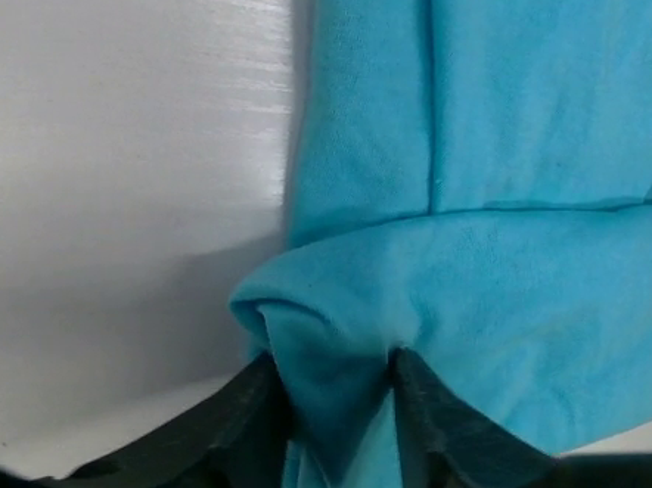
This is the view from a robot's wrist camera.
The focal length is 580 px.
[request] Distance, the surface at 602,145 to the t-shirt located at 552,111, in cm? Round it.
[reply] 2
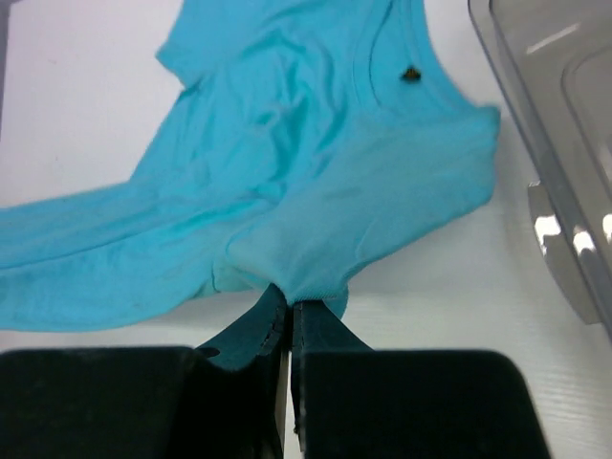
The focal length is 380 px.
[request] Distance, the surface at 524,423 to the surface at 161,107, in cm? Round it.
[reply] 54
